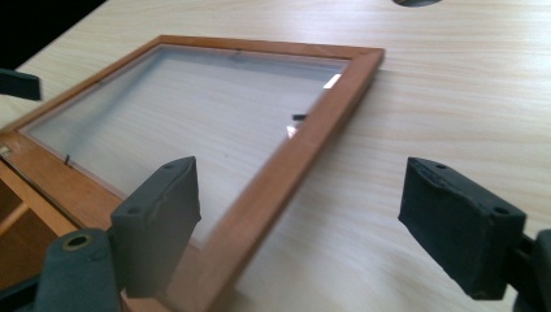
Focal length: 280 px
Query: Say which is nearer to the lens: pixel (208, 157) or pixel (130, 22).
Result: Pixel (208, 157)
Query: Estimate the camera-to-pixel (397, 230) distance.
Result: Approximately 14.1 centimetres
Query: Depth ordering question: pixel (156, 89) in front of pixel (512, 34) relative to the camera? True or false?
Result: False
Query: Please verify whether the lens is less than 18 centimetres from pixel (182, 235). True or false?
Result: True
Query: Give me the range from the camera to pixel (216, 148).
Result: Approximately 21.2 centimetres
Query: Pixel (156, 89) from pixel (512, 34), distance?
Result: Approximately 30.1 centimetres
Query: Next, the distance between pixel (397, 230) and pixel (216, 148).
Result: Approximately 13.4 centimetres
